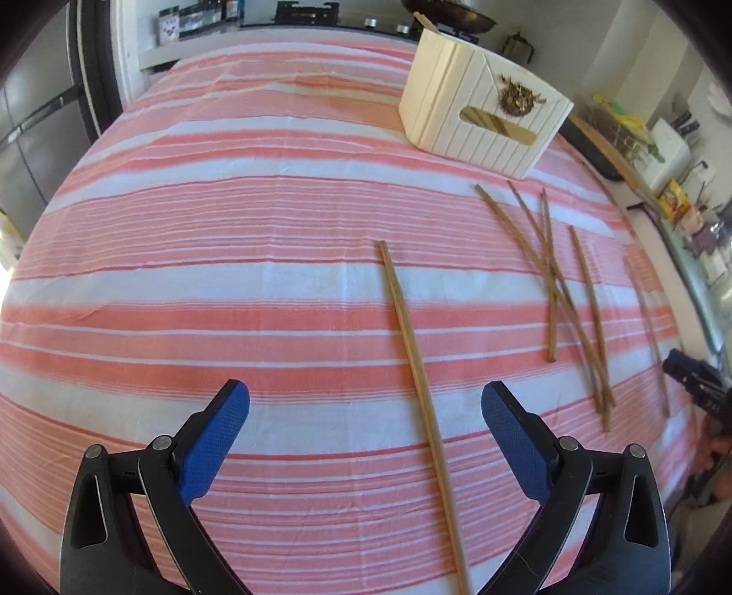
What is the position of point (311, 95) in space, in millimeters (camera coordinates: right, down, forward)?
(-65, -259, 280)

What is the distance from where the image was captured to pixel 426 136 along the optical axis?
24.4 centimetres

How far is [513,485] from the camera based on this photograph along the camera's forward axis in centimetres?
12.1

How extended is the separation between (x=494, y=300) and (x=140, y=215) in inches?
10.57

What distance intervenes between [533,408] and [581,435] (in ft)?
0.188

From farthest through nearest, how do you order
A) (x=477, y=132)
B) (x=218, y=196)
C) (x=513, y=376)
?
(x=477, y=132) > (x=218, y=196) > (x=513, y=376)

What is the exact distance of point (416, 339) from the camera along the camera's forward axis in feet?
0.507

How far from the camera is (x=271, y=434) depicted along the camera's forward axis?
117mm

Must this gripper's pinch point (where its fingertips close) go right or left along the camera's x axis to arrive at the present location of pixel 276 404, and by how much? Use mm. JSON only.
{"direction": "left", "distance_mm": 41}

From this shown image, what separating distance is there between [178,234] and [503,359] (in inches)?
8.92

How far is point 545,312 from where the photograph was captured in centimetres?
18.6

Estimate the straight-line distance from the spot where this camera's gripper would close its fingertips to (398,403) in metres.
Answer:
0.025

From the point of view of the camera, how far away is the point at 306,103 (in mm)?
267

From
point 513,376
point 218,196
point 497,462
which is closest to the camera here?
point 497,462

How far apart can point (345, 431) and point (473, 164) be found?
0.285 m

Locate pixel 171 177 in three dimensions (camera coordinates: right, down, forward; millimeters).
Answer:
(-161, -105, 179)

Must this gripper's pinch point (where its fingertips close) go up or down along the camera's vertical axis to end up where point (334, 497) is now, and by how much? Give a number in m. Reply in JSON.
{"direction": "down", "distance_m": 0.055}

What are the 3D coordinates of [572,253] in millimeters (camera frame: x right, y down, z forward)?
(222, -53, 238)

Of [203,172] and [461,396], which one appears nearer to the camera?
[461,396]

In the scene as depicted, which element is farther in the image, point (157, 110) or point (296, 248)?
point (157, 110)

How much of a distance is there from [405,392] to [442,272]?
8.5 cm

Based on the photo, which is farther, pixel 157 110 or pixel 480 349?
pixel 157 110

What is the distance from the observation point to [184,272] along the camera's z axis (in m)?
0.146

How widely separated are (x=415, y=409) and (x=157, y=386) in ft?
0.444

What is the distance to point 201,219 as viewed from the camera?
0.542 ft

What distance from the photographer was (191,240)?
156mm

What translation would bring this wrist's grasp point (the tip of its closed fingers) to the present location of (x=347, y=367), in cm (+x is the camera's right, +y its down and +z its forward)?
(-0.8, -0.2, 1.0)
